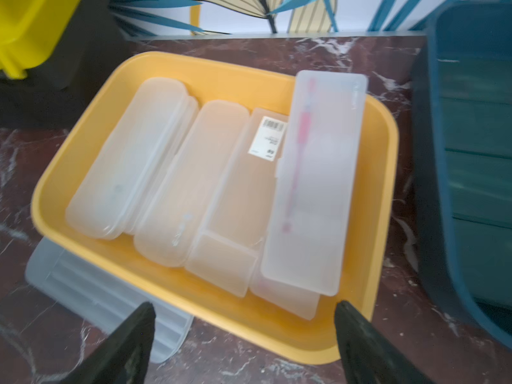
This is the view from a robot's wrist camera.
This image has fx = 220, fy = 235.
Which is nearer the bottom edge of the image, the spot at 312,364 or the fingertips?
The spot at 312,364.
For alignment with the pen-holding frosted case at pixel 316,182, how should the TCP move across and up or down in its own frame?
0.07 m right / 0.00 m up.
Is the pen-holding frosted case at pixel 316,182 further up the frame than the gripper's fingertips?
Yes.
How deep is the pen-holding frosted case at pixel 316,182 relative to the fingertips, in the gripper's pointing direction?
About 0.12 m.
